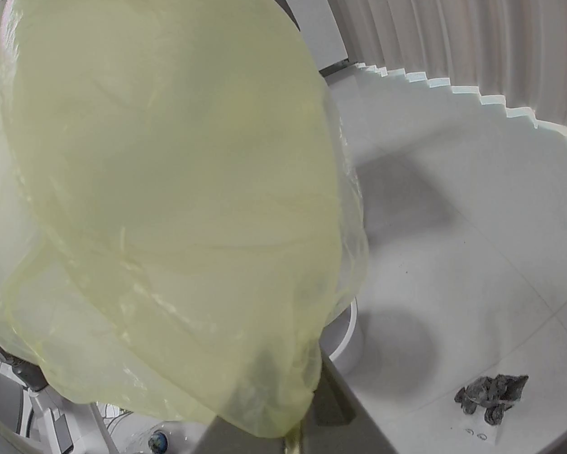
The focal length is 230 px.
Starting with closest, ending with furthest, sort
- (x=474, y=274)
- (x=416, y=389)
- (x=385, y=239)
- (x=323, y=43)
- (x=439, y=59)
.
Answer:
1. (x=416, y=389)
2. (x=474, y=274)
3. (x=385, y=239)
4. (x=439, y=59)
5. (x=323, y=43)

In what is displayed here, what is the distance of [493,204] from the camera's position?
0.586 metres

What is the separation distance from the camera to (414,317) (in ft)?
1.712

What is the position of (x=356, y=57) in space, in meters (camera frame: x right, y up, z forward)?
(0.726, 1.686, 1.947)

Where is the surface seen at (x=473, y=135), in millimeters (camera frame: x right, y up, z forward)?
(827, 389, 800)

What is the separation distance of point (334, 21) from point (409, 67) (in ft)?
3.588

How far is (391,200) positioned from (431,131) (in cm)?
49.3

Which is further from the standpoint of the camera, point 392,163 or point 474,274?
point 392,163

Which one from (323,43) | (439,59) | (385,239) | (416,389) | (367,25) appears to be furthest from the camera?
(323,43)

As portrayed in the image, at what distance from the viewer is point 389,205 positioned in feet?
2.576

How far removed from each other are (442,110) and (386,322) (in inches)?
44.53

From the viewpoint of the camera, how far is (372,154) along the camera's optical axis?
1018 millimetres

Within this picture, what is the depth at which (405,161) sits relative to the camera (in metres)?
0.889

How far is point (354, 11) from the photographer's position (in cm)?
146.3

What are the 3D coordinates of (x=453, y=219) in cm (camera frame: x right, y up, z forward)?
(52.9, 1.9, 63.2)

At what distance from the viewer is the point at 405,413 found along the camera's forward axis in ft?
1.288

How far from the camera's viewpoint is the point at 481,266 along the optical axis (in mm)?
504

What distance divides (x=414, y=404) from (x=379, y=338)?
17.9 centimetres

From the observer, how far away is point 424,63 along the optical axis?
47.81 inches

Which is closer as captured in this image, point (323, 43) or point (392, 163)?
point (392, 163)

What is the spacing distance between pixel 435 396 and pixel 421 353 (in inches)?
4.05

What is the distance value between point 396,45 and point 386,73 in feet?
1.054

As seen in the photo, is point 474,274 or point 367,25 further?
point 367,25
